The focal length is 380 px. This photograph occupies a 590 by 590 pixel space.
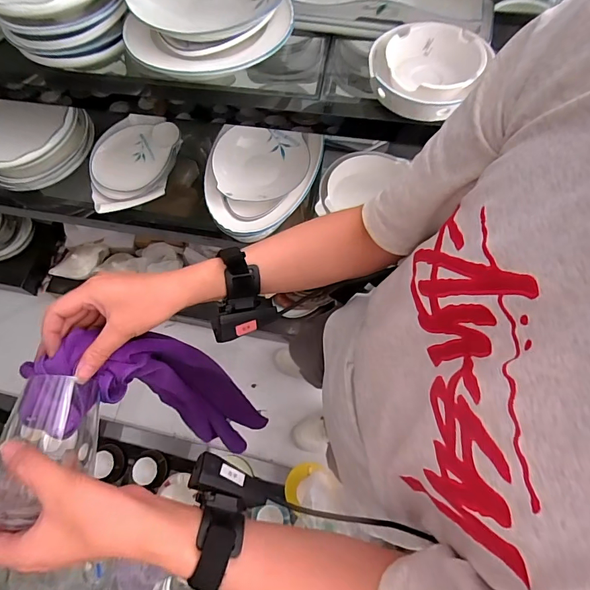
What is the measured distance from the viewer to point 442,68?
650 millimetres

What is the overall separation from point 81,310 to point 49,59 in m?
0.570

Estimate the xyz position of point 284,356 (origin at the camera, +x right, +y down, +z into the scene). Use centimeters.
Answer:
(-4.4, 21.4, 140.1)

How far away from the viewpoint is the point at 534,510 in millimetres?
207

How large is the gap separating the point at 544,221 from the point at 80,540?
367mm

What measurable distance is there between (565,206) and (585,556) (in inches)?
6.48

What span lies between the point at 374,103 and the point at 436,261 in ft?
1.514

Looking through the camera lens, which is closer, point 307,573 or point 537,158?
point 537,158

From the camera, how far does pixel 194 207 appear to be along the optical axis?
1411mm

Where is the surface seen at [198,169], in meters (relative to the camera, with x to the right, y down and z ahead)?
(-0.395, -0.514, 1.473)

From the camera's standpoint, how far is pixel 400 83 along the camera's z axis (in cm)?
63.0

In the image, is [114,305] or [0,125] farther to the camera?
[0,125]

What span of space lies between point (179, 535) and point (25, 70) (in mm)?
933

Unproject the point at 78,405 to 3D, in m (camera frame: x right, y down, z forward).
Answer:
(-0.189, 0.094, 0.325)

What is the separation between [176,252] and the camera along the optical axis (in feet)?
4.441

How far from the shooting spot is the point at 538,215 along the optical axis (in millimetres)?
225

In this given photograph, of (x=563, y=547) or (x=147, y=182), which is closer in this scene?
(x=563, y=547)

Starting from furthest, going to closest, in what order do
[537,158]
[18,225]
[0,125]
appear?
[18,225], [0,125], [537,158]

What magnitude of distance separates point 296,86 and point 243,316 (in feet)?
3.102

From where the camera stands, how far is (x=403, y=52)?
0.641m

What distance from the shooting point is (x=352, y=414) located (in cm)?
46.3

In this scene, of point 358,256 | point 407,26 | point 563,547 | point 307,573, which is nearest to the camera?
point 563,547

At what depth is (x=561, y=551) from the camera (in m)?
0.195
